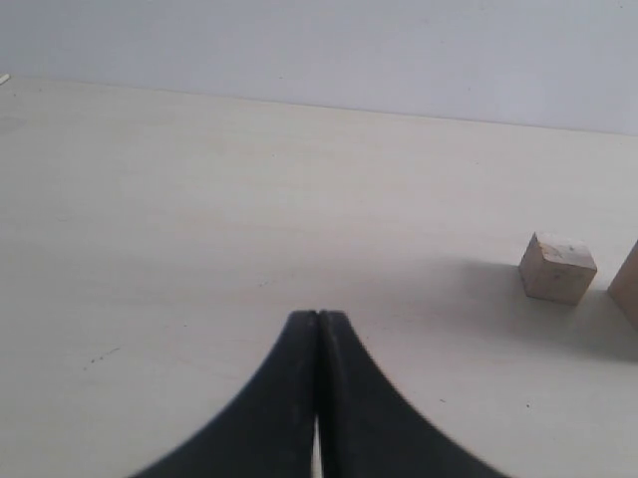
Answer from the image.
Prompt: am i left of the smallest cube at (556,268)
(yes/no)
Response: Yes.

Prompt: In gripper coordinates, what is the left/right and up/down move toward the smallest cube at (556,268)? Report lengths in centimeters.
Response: 18.1 right; 9.8 down

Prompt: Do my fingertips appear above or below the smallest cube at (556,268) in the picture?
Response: Below.

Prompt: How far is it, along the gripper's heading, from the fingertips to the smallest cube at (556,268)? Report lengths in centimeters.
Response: 23.9

